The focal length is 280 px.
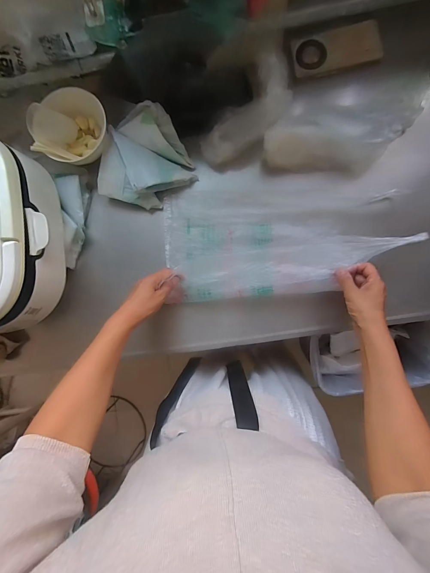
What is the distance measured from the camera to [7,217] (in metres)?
0.42

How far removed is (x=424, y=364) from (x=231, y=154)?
1.991 ft

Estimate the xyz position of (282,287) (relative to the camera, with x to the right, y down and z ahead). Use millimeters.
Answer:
(122, 1, 510)

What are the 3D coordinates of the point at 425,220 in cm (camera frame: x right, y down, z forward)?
(39.0, -12.2, 52.3)

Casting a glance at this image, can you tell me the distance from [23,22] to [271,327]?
667 mm

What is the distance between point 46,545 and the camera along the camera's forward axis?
223mm

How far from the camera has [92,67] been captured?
0.47 meters

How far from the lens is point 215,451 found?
0.875 feet

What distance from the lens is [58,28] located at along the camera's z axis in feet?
1.45

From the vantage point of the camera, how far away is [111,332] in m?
0.42

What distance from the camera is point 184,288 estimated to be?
54.2 cm

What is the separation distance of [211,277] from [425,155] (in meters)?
0.47

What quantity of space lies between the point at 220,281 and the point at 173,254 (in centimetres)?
11.8

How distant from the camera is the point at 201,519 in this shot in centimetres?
19.6

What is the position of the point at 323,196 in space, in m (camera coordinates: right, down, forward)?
(0.220, -0.183, 0.571)

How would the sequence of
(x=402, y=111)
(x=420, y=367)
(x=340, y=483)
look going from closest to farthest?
1. (x=340, y=483)
2. (x=402, y=111)
3. (x=420, y=367)

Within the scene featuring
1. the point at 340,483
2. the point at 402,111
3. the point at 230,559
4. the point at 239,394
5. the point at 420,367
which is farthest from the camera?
the point at 420,367

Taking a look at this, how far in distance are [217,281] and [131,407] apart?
115.6 centimetres

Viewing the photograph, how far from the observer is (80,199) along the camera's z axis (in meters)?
0.56

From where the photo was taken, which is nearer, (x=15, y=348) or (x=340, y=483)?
(x=340, y=483)

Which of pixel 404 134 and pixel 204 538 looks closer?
pixel 204 538

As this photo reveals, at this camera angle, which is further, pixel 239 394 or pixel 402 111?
pixel 402 111

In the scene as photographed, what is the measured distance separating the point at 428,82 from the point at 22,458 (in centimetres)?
84.7
